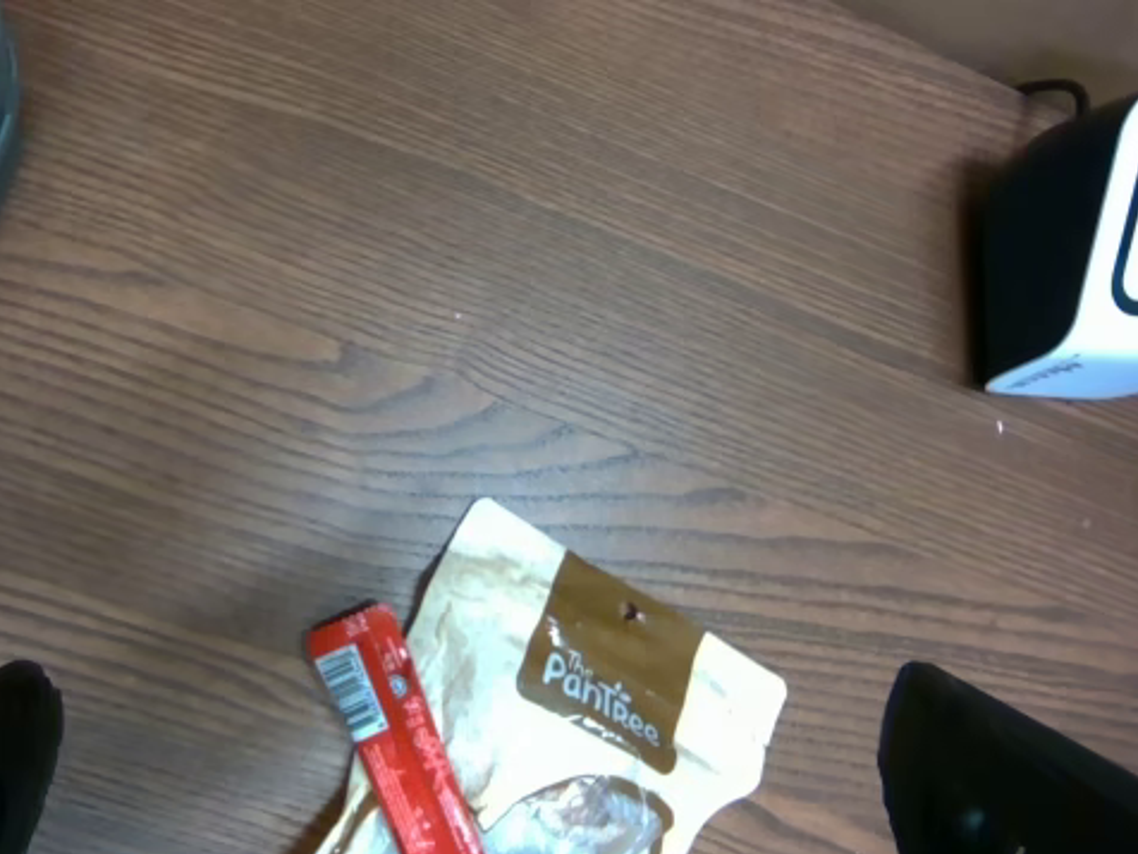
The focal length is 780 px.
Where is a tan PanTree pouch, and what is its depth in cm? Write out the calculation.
Pixel: (606, 714)
Opposite edges: (412, 632), (711, 812)
Span in the image = √((711 − 412)² + (812 − 632)²) = 349 px
Physical span ≈ 13.8 cm
Depth = focal length × physical span ÷ span in the image = 780 × 13.8 ÷ 349 = 30.8 cm
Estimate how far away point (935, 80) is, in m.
0.40
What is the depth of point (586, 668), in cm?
29.7
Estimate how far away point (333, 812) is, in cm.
29.0
